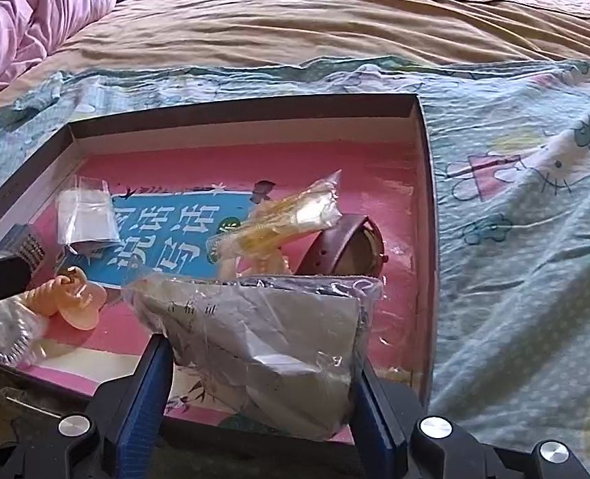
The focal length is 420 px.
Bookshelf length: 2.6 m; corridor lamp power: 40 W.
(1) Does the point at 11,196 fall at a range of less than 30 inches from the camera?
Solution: Yes.
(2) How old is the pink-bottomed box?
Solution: I can't tell the box's age from a photo.
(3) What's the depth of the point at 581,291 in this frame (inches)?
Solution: Seen from the camera, the point at 581,291 lies at a depth of 6.5 inches.
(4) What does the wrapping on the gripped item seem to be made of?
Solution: Clear plastic
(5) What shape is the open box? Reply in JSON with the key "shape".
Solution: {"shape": "rectangular"}
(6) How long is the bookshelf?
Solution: The bookshelf is 2.6 m long.
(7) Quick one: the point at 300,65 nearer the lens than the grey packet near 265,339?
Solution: No.
